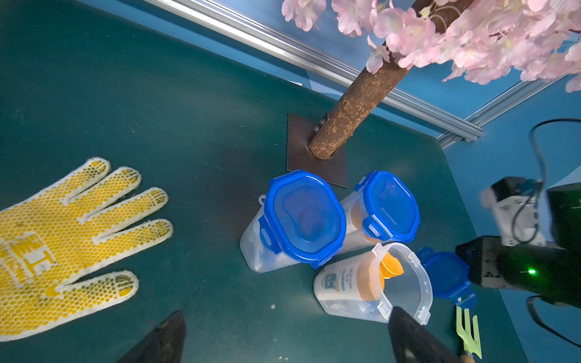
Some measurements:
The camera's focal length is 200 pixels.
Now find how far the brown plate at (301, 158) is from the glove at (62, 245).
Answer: 34.6 cm
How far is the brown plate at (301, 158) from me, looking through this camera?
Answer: 40.0 cm
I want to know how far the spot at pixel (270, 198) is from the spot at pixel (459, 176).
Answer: 72.2 cm
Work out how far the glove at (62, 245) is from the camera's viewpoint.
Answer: 21.6 cm
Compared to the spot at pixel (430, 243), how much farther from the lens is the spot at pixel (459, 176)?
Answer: 16.0 cm
